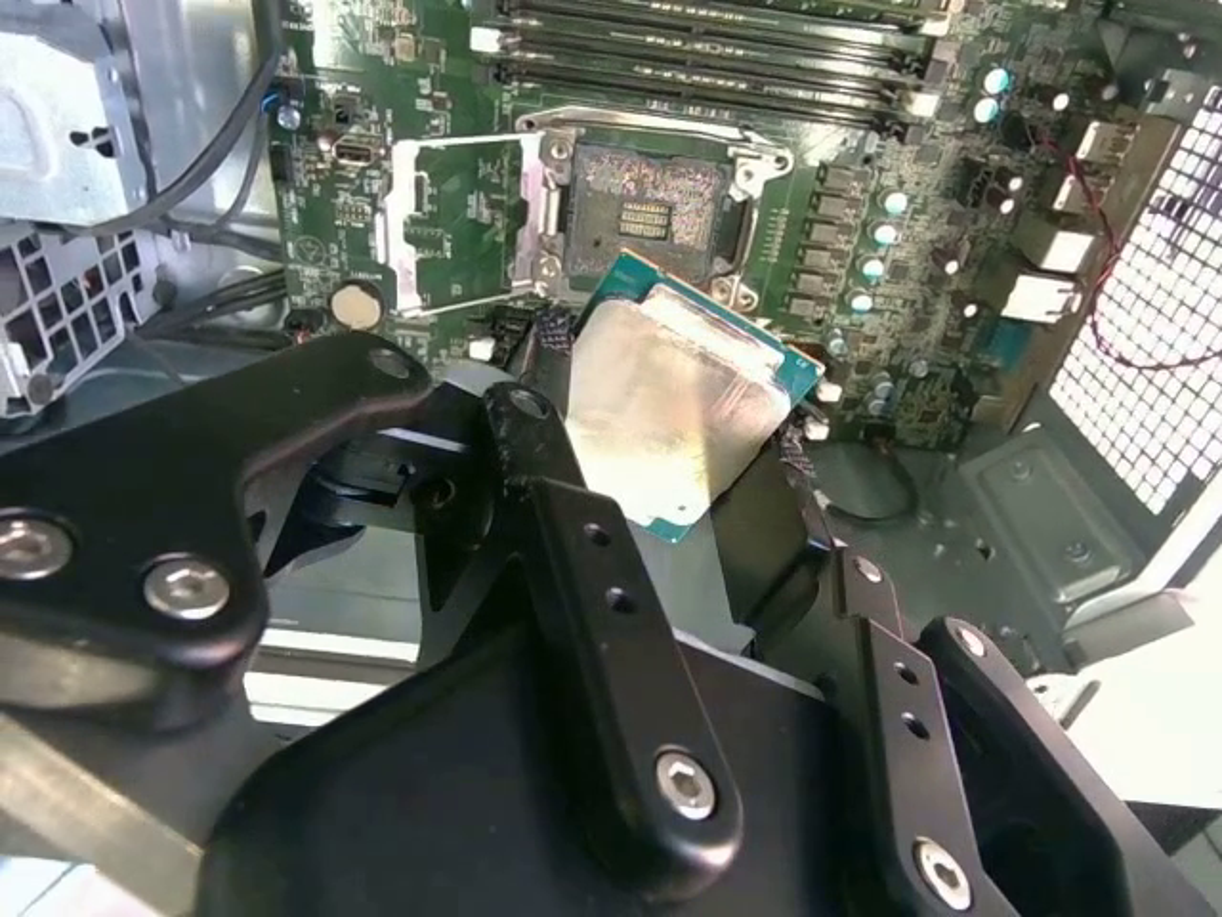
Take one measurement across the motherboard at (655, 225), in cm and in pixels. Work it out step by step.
Real span ≈ 30.7 cm
Endpoints: (283, 225), (1098, 225)
Span in pixels = 1098 - 283 = 815 px
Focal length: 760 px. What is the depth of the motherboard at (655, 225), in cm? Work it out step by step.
Depth = focal length * real span / span in pixels = 760 * 30.7 / 815 = 28.6 cm
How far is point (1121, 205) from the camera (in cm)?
26.0
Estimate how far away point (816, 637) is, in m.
0.106
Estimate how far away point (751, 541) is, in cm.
13.9
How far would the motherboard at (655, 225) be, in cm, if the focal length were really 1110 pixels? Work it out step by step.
Depth = focal length * real span / span in pixels = 1110 * 30.7 / 815 = 41.8 cm
